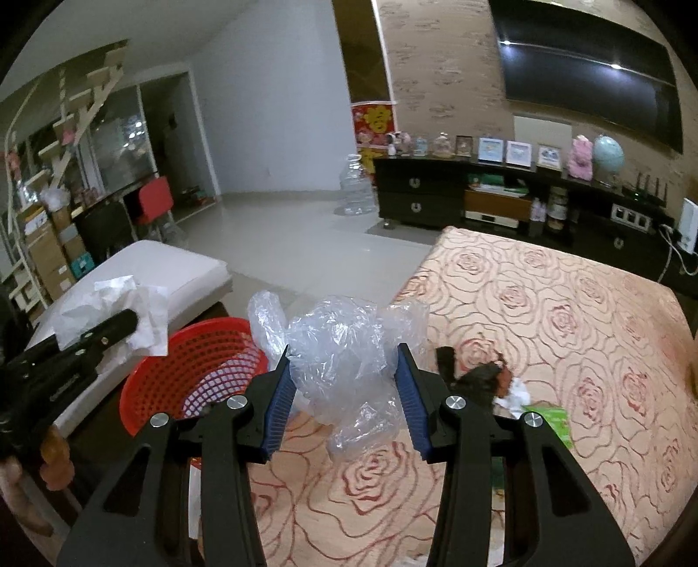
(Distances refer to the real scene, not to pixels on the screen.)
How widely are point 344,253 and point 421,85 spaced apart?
1212 mm

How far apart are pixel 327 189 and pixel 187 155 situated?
2.745 m

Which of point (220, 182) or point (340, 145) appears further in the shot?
point (220, 182)

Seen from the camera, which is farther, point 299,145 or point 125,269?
point 299,145

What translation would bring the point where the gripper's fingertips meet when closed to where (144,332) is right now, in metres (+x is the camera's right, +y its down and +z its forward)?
(-0.159, -0.002, 0.036)

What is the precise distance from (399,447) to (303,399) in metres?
0.160

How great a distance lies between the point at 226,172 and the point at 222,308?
121.75 inches

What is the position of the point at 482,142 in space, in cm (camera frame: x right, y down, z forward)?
(66.9, -71.2, 106.5)

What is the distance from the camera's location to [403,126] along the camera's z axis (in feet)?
5.111

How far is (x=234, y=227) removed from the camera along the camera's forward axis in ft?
7.161

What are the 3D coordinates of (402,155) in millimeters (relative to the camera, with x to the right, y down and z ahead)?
(311, -731, 1345)

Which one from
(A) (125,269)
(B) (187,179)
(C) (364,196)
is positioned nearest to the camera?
(A) (125,269)

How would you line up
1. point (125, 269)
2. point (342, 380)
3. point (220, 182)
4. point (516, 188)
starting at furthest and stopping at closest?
point (220, 182) → point (516, 188) → point (125, 269) → point (342, 380)

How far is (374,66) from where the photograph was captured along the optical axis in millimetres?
1364

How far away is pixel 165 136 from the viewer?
3374 mm

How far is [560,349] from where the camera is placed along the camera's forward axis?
0.888 ft

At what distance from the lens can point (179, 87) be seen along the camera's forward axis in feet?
8.307

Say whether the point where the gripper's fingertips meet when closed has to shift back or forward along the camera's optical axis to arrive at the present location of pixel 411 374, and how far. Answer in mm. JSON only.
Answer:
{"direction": "back", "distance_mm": 32}

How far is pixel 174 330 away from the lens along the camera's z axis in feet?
1.699

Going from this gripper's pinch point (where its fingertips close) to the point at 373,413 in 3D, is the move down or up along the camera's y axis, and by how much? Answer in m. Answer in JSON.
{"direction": "down", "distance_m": 0.024}

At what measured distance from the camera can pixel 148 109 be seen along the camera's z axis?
9.444 ft

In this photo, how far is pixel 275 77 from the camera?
6.026 ft

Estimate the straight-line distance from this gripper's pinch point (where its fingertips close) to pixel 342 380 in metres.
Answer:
0.012

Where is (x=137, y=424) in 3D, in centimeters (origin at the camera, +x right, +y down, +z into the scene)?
(-24.1, 15.8, 20.9)

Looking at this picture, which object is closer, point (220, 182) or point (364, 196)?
point (364, 196)

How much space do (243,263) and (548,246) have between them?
5.606 ft

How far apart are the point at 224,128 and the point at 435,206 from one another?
2749 mm
